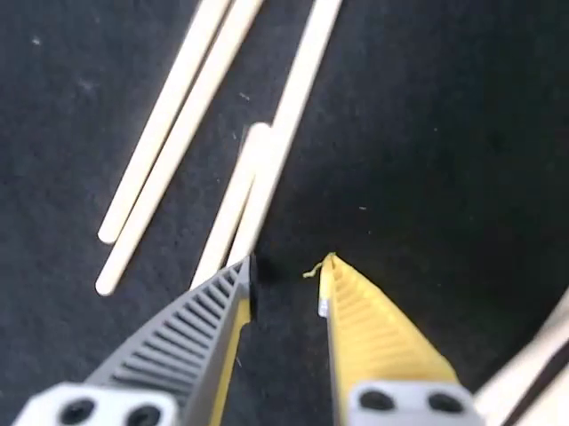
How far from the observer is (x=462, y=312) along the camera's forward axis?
0.12 m

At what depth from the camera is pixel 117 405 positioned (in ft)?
0.23

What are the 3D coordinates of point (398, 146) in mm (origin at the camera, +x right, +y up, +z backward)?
(33, 16, -109)

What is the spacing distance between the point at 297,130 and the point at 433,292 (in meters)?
0.06

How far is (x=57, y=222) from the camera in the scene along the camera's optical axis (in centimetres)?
12.9

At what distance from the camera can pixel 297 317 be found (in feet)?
0.41

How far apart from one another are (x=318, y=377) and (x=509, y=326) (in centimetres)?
5.8

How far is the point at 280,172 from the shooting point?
115 millimetres

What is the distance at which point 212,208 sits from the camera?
0.392 feet

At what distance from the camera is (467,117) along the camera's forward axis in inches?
4.11

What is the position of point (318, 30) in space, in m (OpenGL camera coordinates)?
(0.011, 0.046, -0.104)

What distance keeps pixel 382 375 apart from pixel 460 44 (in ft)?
0.27

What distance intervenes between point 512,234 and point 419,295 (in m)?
0.03

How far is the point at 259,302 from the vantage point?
0.12 meters

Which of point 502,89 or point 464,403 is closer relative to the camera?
point 464,403

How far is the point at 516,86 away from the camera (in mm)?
101

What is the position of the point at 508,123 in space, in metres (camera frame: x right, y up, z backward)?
(0.060, 0.021, -0.103)

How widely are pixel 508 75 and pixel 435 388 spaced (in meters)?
0.08

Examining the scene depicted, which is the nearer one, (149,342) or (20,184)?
(149,342)

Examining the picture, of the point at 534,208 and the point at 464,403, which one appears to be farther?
the point at 534,208

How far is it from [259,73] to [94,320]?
0.10 metres
